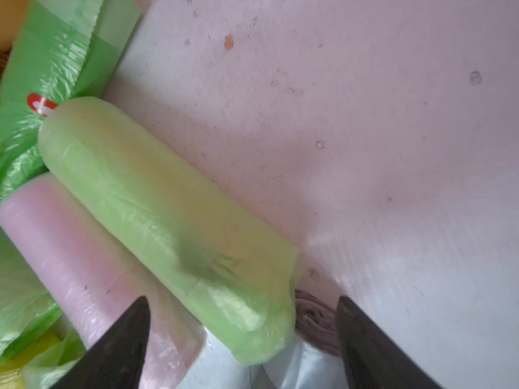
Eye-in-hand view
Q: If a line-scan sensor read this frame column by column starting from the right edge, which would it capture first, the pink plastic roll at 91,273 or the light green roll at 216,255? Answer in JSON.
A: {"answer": "the light green roll"}
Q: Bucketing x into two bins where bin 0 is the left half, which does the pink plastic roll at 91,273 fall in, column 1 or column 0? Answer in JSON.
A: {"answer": "column 0"}
